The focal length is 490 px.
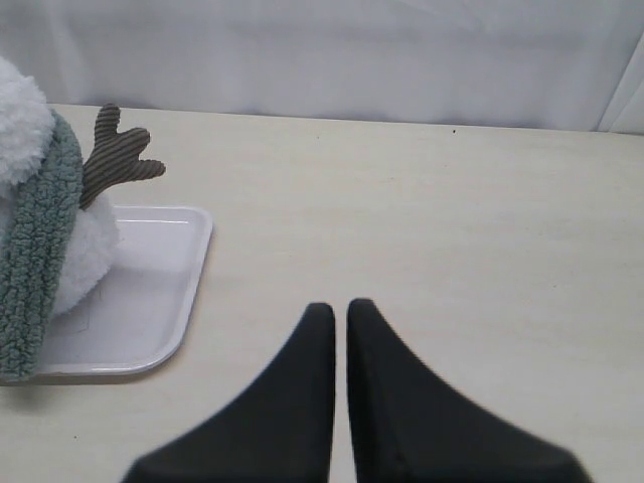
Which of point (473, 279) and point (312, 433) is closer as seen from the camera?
point (312, 433)

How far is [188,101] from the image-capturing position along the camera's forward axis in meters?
0.701

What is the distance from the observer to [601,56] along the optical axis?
0.642 meters

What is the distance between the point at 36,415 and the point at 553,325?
0.360 metres

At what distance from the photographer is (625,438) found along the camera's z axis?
1.001ft

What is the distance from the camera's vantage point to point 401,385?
7.7 centimetres

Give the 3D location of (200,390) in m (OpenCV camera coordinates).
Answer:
(-0.077, 0.108, 0.319)

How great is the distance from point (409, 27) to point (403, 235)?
12.13 inches

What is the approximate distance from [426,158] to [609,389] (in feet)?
1.115

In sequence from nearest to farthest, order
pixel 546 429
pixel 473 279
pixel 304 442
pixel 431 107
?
pixel 304 442 < pixel 546 429 < pixel 473 279 < pixel 431 107

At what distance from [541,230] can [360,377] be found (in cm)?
44.9

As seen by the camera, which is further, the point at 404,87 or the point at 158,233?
the point at 404,87

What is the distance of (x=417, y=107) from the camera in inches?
27.18

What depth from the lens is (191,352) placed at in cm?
34.4

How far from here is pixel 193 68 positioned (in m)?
0.675

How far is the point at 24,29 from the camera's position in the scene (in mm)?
655

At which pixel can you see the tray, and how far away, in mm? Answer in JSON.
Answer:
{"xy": [152, 302], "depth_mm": 382}

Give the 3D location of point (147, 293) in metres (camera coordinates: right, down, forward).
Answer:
(-0.136, 0.056, 0.390)
